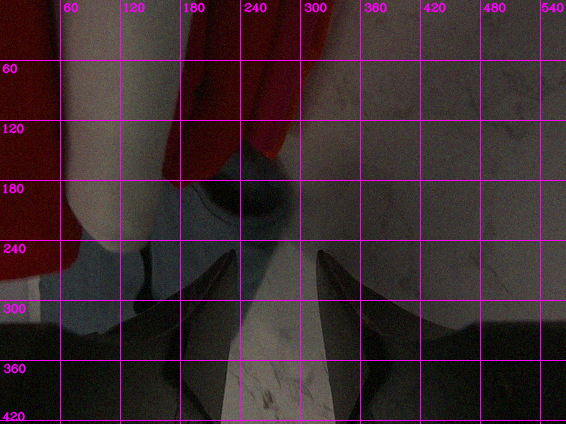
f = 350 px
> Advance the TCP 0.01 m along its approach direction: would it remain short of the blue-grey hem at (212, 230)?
yep
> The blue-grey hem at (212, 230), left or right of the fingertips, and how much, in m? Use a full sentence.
The lateral offset of the blue-grey hem at (212, 230) from the gripper fingertips is 0.033 m to the left.
